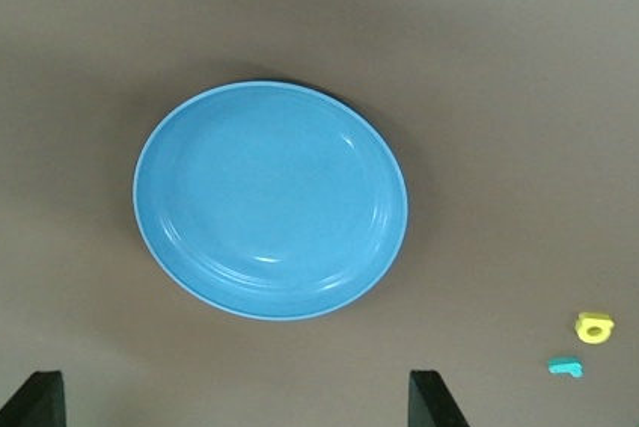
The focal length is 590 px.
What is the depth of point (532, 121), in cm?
40.1
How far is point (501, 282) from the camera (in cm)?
46.1
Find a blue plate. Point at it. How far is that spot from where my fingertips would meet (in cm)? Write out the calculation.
Where the fingertips would meet: pixel (239, 383), depth: about 16.4 cm
Blue plate: pixel (273, 204), depth: about 44.3 cm
Forward = object depth - fingertip depth = 44.3 - 16.4 = 27.9 cm
Right of the fingertips: about 0.8 cm
Down from the fingertips: about -3.0 cm
Distance = sqrt(forward^2 + right^2 + down^2) = sqrt(27.9^2 + 0.8^2 + (-3.0)^2) = 28.1 cm
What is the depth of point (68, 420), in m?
0.579
